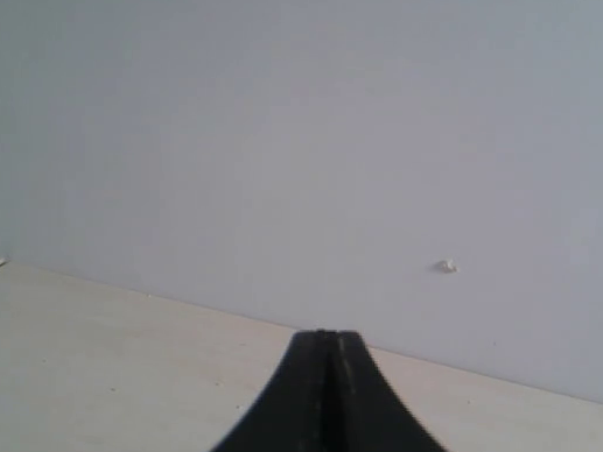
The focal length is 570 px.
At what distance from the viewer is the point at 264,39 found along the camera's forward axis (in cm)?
58.3

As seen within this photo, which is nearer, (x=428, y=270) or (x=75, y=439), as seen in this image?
(x=75, y=439)

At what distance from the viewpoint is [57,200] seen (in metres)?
0.683

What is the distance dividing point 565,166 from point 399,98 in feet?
0.619

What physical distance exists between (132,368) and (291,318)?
0.679ft

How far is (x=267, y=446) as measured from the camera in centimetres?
7.5

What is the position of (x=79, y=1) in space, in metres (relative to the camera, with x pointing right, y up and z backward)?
(-0.223, 0.227, -0.593)

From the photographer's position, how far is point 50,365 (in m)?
0.546

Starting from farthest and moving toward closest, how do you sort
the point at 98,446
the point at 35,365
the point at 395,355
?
the point at 395,355 → the point at 35,365 → the point at 98,446

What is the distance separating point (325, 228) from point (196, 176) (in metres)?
0.157

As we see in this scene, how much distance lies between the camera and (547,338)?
67.3 cm

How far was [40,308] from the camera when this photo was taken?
64.0 cm

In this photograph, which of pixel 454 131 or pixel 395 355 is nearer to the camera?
pixel 454 131

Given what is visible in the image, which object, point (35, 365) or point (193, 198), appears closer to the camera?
point (35, 365)

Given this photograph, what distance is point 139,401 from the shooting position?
1.700ft

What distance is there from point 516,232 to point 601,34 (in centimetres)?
21.5

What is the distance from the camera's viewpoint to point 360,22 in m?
0.565

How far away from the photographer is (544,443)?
58.5 centimetres

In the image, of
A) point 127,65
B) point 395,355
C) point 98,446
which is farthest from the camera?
point 395,355

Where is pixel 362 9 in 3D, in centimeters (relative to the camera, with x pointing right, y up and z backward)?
(6.0, 21.2, -56.1)

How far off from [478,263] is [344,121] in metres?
0.224

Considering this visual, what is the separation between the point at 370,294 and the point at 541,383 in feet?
0.788

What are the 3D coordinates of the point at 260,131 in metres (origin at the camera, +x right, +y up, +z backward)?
(-0.044, 0.103, -0.620)
